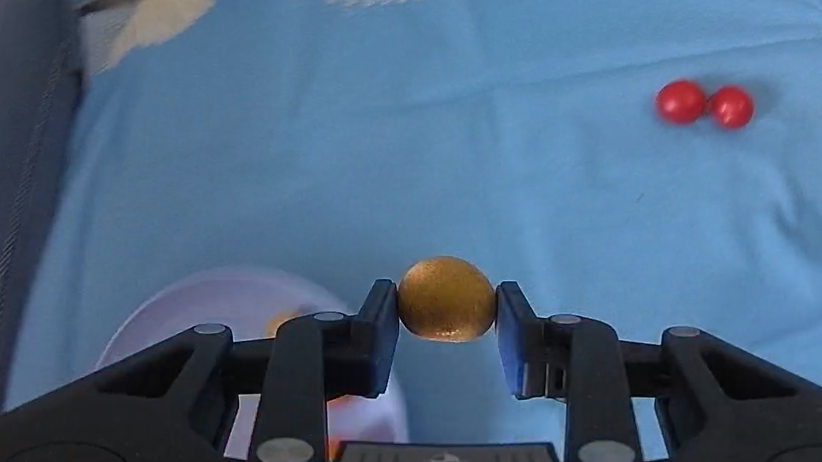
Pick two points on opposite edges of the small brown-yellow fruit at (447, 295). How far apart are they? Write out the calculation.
Physical size ≈ 2.2 cm
Edge pixels: (447, 256), (447, 341)
Apparent size = 341 − 256 = 85 px
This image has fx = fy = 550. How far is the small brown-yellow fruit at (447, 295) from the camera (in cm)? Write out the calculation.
Depth = focal length × physical size / apparent size = 550 × 2.2 / 85 = 14.2 cm
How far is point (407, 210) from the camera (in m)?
0.34
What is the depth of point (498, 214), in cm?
33.1
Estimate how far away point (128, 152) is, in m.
0.38
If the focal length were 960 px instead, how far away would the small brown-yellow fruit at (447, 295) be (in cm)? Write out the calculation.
Depth = focal length × physical size / apparent size = 960 × 2.2 / 85 = 24.8 cm
